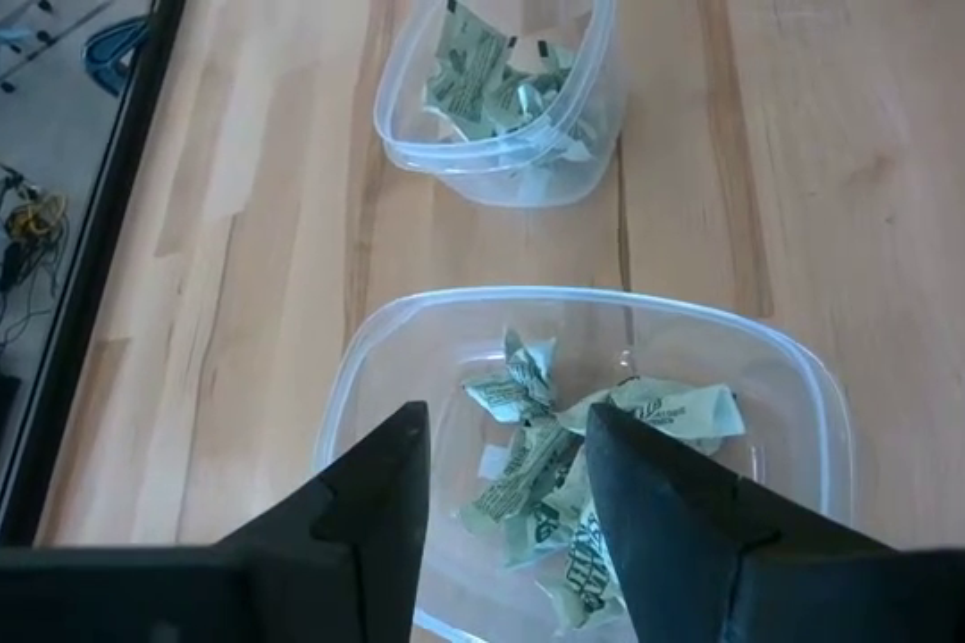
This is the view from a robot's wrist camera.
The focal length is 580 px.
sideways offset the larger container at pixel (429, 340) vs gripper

left 0.022 meters

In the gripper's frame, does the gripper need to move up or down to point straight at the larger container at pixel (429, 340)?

down

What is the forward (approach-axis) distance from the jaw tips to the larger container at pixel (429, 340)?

0.129 meters

